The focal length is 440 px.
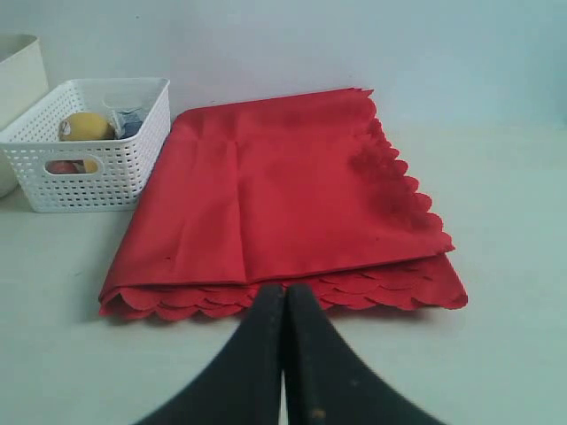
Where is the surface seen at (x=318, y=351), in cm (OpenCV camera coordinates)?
(0.7, 2.9, 8.2)

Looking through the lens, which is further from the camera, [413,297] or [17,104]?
[17,104]

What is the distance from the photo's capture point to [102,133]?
1.886ft

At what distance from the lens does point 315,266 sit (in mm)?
383

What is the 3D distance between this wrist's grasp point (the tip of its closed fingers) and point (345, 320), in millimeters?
247

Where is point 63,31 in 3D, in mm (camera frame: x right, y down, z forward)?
(-306, -230, 618)

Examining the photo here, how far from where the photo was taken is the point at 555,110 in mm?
676

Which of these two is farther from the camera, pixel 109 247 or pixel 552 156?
pixel 552 156

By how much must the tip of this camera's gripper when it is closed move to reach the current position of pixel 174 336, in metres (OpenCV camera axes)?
(-0.084, 0.076, 0.221)

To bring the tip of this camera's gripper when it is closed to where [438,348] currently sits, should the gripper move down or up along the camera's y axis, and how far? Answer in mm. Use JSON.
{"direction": "down", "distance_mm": 81}

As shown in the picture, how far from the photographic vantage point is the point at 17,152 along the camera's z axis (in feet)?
1.470

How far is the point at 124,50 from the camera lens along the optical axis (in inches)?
24.83

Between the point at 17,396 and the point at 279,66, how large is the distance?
0.505 m

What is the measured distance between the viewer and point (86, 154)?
1.481 ft

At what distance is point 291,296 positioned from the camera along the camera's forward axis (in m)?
0.107

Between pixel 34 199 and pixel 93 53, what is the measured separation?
0.258 metres

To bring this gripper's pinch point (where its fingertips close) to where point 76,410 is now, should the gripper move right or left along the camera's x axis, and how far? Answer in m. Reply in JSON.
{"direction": "left", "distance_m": 0.136}

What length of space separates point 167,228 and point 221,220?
5.5 cm

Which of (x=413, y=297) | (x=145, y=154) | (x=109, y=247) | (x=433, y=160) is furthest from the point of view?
(x=433, y=160)

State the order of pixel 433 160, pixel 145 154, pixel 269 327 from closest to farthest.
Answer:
1. pixel 269 327
2. pixel 145 154
3. pixel 433 160

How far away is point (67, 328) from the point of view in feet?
1.146

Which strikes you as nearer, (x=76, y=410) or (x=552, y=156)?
(x=76, y=410)

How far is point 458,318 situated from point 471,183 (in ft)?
0.757

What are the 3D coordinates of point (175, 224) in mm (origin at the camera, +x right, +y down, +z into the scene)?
(-106, 29, 440)

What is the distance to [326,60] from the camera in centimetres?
63.6

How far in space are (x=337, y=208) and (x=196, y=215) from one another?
151mm

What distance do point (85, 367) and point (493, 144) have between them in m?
0.575
